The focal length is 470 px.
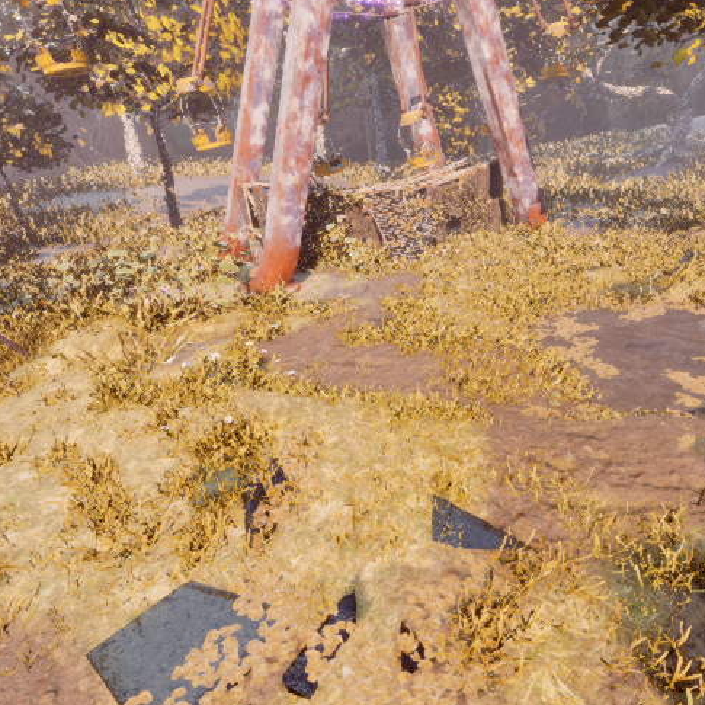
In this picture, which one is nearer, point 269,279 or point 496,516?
point 496,516

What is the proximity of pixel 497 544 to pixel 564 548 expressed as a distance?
88 centimetres

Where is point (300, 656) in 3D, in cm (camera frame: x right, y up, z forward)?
(-57, -336, 496)

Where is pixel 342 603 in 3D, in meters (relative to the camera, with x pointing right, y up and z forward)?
(-0.11, -3.06, 5.45)

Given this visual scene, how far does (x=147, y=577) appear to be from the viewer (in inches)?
264

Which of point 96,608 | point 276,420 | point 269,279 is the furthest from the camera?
point 269,279

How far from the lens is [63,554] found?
24.0 ft

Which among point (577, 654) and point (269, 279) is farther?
point (269, 279)

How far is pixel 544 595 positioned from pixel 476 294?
1295 centimetres

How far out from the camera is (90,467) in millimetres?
8880

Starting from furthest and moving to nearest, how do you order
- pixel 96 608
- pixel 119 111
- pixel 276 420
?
pixel 119 111
pixel 276 420
pixel 96 608

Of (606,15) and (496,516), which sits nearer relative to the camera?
(496,516)

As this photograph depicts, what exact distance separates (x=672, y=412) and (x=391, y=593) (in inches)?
300

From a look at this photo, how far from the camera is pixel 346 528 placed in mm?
6720

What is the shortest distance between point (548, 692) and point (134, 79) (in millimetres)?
31048

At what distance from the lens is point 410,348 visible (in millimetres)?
12722

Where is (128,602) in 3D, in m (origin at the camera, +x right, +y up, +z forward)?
(-3.01, -3.41, 6.35)

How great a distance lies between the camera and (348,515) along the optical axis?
6920 millimetres

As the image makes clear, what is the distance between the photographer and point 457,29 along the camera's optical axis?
4822 centimetres

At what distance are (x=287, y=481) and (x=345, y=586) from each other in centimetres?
241

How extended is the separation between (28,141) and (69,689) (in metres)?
40.3

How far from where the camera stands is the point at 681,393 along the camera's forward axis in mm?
10046

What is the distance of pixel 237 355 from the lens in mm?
12868
